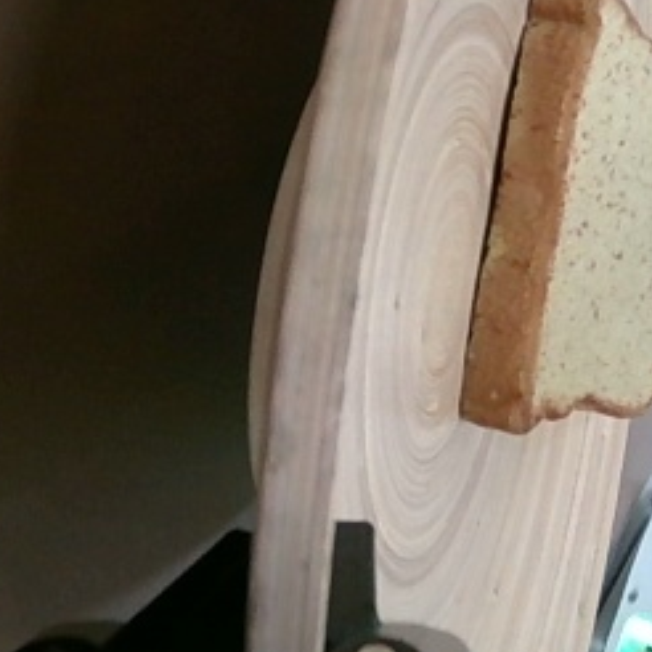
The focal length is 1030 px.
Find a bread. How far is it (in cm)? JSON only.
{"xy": [602, 221], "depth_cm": 24.1}
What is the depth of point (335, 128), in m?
0.11
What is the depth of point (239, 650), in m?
0.13
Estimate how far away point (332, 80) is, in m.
0.12
